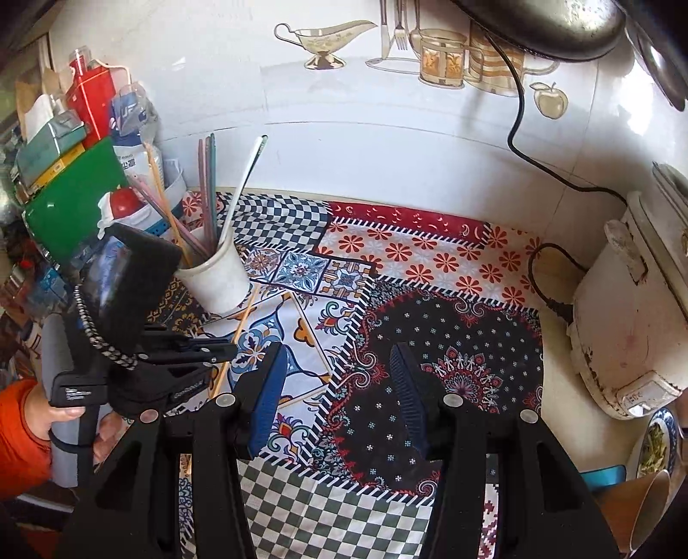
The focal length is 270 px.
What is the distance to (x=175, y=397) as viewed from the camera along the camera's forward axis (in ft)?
0.425

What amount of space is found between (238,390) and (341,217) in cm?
37.6

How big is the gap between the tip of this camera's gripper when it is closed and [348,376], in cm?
16.1

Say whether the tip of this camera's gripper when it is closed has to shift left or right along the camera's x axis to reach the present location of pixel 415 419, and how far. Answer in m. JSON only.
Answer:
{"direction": "right", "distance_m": 0.026}

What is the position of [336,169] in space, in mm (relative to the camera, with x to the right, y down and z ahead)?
(1, -173, 375)

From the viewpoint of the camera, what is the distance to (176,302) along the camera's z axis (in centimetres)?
35.8

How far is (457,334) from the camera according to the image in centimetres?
29.3

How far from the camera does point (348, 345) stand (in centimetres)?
30.0

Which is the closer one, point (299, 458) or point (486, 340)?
point (299, 458)

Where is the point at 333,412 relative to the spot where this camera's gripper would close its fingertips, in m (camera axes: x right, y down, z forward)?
(-0.004, 0.096, 0.123)

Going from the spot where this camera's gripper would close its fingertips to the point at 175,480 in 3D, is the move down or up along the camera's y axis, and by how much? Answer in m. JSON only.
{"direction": "down", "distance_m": 0.023}

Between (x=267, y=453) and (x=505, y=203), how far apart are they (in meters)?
0.429

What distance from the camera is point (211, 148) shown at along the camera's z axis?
28.4cm

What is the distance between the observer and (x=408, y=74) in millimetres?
230

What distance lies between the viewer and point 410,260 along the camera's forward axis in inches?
14.60

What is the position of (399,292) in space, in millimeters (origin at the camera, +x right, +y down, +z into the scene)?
(83, 11, 340)

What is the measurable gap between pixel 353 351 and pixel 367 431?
9.4cm

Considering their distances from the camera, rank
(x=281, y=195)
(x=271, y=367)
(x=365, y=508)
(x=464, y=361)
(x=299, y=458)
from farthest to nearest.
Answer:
(x=281, y=195)
(x=464, y=361)
(x=299, y=458)
(x=365, y=508)
(x=271, y=367)

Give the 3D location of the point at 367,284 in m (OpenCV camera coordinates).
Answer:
(0.041, 0.000, 0.352)

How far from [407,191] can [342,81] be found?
18.1cm

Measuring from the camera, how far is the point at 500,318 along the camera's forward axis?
0.981 ft

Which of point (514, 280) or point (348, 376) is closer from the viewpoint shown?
point (348, 376)

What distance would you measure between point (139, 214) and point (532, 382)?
2.126ft

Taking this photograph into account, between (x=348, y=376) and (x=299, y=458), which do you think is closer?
(x=299, y=458)

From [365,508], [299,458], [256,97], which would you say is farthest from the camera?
[256,97]

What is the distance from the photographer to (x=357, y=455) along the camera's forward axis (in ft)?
0.729

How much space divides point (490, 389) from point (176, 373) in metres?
0.302
